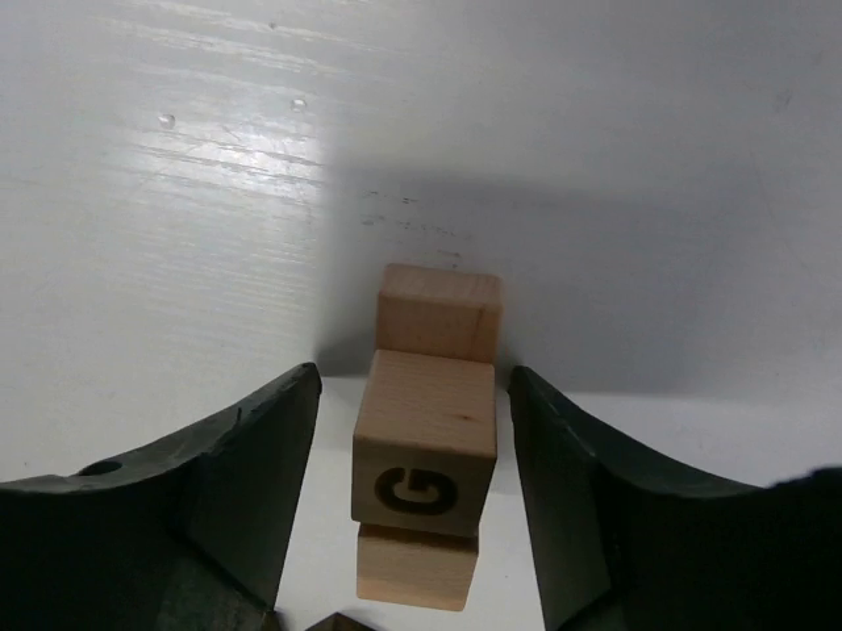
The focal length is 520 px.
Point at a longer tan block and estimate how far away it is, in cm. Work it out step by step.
Location: (404, 565)
Edges: (358, 562), (473, 574)
Apparent span = √((473 - 358)² + (574 - 562)²) = 116 px
Real span ≈ 2.9 cm
Distance from the camera = focal length × real span / apparent span = 520 × 2.9 / 116 = 13.0 cm
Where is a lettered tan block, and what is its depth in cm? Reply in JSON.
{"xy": [425, 434], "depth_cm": 11.0}
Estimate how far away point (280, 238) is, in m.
0.13
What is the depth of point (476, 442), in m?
0.11
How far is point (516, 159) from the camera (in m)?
0.11
